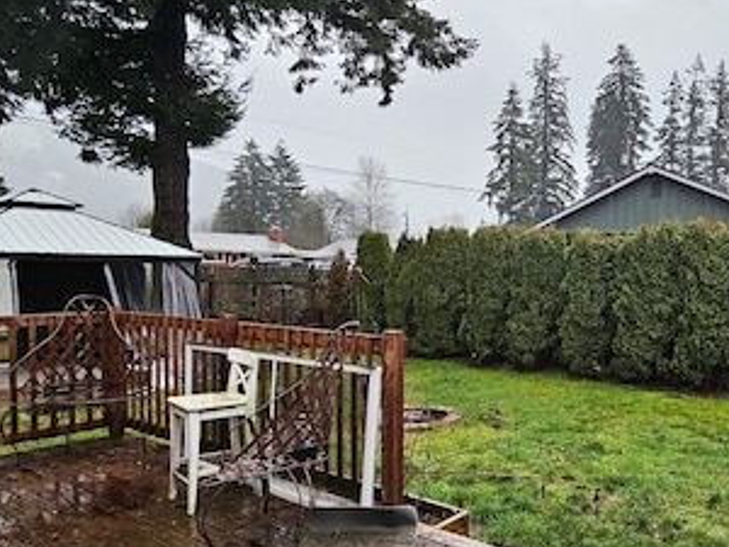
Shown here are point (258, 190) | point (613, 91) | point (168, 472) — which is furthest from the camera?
point (258, 190)

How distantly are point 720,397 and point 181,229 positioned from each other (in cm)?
861

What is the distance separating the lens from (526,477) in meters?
4.83

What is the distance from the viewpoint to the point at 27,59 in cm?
1080

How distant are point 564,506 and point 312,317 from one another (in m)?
10.2

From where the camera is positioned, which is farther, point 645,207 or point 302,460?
point 645,207

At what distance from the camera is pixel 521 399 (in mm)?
7985

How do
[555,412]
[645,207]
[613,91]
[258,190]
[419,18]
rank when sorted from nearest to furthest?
[555,412] < [419,18] < [645,207] < [613,91] < [258,190]

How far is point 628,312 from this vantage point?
8.83 m

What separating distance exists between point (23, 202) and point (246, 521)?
9071mm

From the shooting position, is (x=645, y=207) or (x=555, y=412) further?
(x=645, y=207)

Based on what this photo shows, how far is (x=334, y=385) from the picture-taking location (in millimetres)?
3574

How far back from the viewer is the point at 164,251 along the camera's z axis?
1041 cm

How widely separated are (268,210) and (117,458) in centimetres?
3995

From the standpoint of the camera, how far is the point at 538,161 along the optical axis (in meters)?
30.9

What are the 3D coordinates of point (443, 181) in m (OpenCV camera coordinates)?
(4.89, -5.23, 38.49)

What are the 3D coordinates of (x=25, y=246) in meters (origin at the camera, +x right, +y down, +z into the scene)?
(-3.93, -0.26, 9.30)

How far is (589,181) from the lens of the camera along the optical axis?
106 ft

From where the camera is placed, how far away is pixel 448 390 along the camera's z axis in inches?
351

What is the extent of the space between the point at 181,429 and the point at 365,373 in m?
1.30

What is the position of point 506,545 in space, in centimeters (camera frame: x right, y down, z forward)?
(82, 158, 360)

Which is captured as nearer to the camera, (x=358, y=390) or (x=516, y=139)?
(x=358, y=390)

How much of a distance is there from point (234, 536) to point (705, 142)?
33206 millimetres
